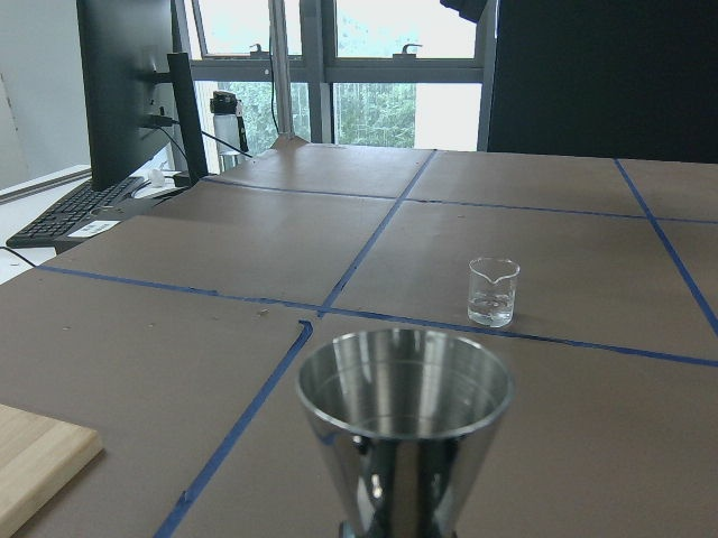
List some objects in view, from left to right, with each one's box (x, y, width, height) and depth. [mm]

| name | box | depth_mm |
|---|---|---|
| light wooden board | [0, 405, 102, 133] | 358 |
| black keyboard | [6, 177, 140, 71] | 1114 |
| black computer monitor | [76, 0, 132, 191] | 950 |
| clear water bottle | [210, 91, 38, 80] | 1229 |
| clear glass beaker | [468, 258, 53, 69] | 517 |

